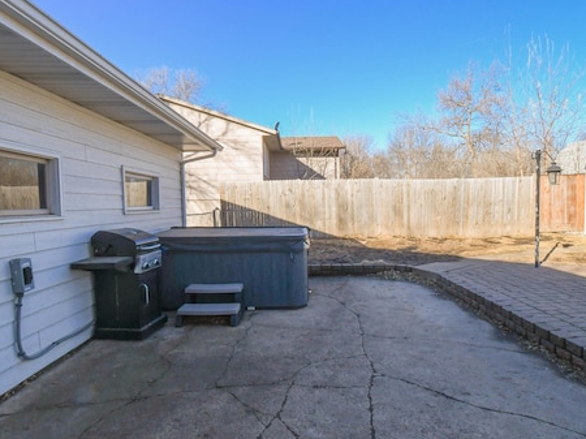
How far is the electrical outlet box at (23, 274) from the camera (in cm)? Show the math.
Edge pixels: (18, 257), (23, 294)
True size ~ 29.7 cm
Size in the image = sqrt((23 - 18)**2 + (294 - 257)**2) = 37 px
Focal length ~ 360 px
Depth = focal length * true size / size in the image = 360 * 29.7 / 37 = 289.0 cm
